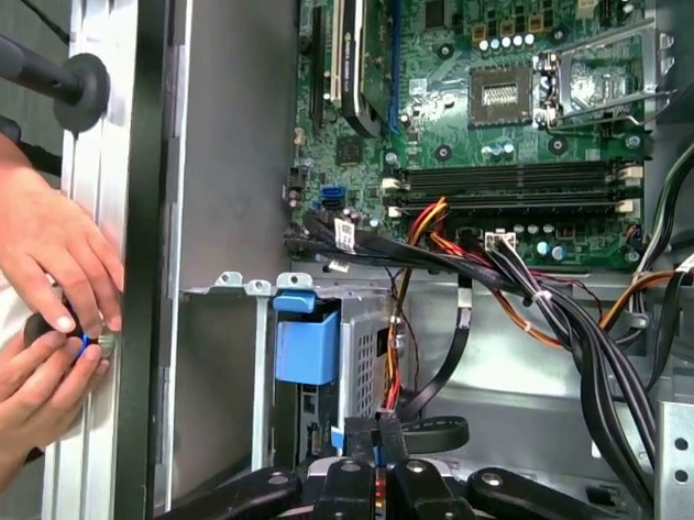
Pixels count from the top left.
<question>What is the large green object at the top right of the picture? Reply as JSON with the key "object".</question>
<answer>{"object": "computer motherboard"}</answer>
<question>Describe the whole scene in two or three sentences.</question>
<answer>An open computer case is seen from above, with a green circuit board at the top and bundles of black and coloured cables running across the metal interior. A person's hands are working with something small at the left, beside a metal rail. Black gripper parts reach in from the bottom edge of the picture.</answer>
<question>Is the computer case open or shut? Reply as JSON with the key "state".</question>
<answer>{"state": "open"}</answer>
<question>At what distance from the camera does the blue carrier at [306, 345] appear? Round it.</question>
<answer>19 centimeters</answer>
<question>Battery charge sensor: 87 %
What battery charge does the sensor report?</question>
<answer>The battery charge sensor reports 87 %.</answer>
